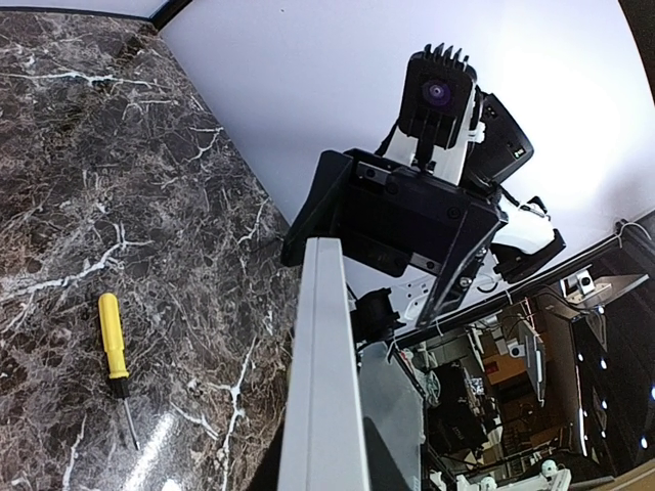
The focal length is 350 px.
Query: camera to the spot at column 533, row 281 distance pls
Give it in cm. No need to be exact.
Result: Its depth is about 77 cm.
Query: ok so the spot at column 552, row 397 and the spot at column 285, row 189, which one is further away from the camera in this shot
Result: The spot at column 552, row 397, I'd say.
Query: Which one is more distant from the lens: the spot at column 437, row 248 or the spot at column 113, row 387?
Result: The spot at column 113, row 387.
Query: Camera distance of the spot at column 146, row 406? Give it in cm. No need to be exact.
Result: Depth: 28 cm.
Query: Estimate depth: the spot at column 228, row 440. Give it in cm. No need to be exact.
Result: Maybe 8 cm.
